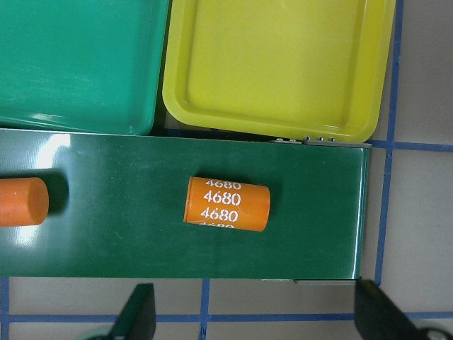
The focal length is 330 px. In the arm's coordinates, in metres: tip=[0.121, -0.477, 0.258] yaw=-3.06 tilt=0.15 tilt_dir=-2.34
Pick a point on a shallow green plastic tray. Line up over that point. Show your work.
Shallow green plastic tray: at (81, 59)
Going straight down, the gripper lands at: (221, 226)
Error right in the image: about -0.154 m
Error up in the image: about 0.190 m
Image right, in the arm's axes = (cos(yaw), sin(yaw)) = (cos(-3.06), sin(-3.06)) = (-0.997, -0.082)
Image up, in the arm's axes = (-sin(yaw), cos(yaw)) = (0.082, -0.997)
Move = error right * image right + error up * image up = -0.154 * (-0.997, -0.082) + 0.190 * (0.082, -0.997) = (0.169, -0.177) m
New position = tip + move = (0.121, -0.477) + (0.169, -0.177) = (0.290, -0.654) m
Length of the move = sqrt(0.169^2 + (-0.177)^2) = 0.245 m
Already lined up (within 0.02 m)? 0.245 >= 0.02, so no
